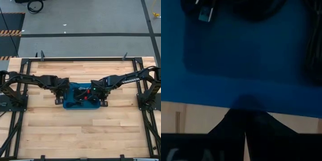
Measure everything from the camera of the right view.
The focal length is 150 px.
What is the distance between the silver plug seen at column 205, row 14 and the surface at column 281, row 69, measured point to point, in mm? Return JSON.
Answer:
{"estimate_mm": 93}
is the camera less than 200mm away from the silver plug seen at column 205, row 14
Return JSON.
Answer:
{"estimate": true}
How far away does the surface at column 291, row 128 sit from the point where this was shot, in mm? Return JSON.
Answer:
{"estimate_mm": 157}
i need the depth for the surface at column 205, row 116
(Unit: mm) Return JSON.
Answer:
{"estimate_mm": 152}
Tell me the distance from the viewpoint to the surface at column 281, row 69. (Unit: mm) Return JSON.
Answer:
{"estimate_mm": 148}
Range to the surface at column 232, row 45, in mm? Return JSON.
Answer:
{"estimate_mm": 146}
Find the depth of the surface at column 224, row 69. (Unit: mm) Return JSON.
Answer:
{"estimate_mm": 148}
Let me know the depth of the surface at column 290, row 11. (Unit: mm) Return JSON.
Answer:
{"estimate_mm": 143}
